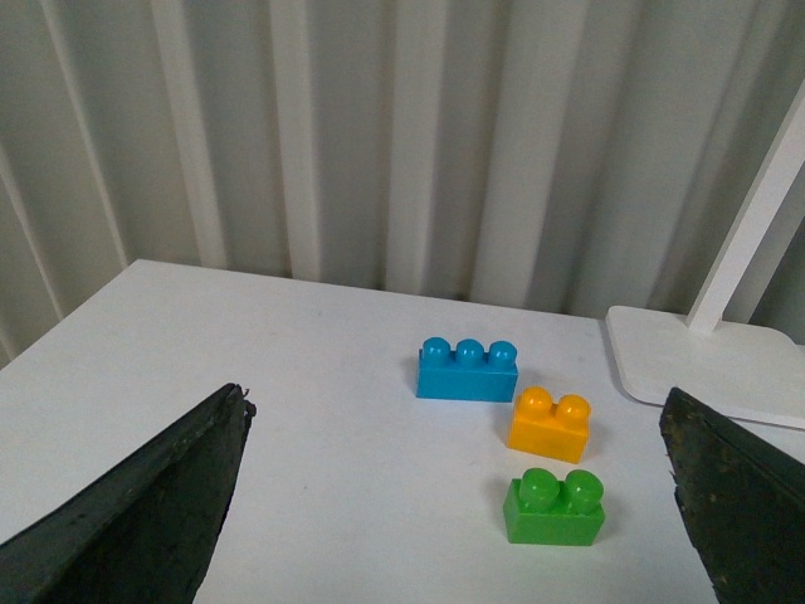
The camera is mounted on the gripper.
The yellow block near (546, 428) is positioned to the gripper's right.
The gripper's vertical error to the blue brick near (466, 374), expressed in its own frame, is 23.2 cm down.
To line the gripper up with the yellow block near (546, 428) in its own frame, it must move 24.0 cm down.
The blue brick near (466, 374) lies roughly 39.3 cm from the fingertips.
